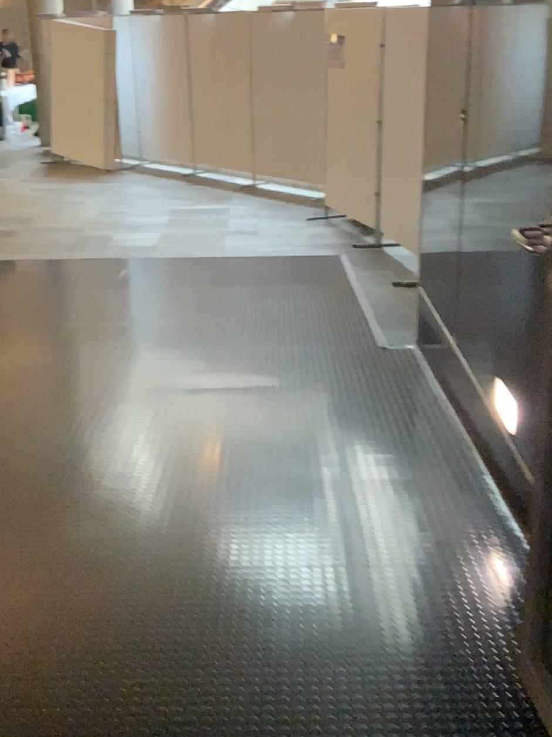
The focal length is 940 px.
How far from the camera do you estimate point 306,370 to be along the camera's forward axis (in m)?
4.64

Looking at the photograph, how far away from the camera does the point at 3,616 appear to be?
259cm

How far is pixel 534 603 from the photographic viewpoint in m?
2.11

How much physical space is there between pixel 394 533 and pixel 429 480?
1.45 feet

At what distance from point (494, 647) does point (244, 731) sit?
2.30 feet

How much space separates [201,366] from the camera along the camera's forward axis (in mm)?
4722

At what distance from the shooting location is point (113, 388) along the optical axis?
14.6ft

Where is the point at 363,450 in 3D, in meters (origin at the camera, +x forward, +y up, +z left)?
(3.71, -0.32, -0.34)

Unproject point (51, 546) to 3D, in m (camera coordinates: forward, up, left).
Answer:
(2.97, -0.56, 0.70)

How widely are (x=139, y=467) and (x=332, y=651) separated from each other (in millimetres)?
1357

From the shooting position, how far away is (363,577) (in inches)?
110

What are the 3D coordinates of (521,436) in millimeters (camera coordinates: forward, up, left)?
(2032, -145, -525)

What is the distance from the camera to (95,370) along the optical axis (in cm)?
466

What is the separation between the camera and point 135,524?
10.2 ft

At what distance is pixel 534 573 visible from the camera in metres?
2.09
